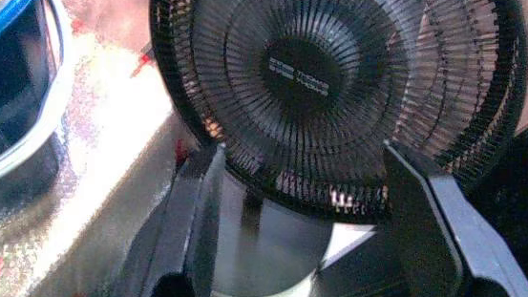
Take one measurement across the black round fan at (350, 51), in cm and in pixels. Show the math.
Real size ≈ 34.0 cm
Endpoints: (155, 51), (527, 51)
Size in pixels = 527 - 155 = 372 px
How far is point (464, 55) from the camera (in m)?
0.28
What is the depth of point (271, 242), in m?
0.74
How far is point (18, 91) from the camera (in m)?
0.33
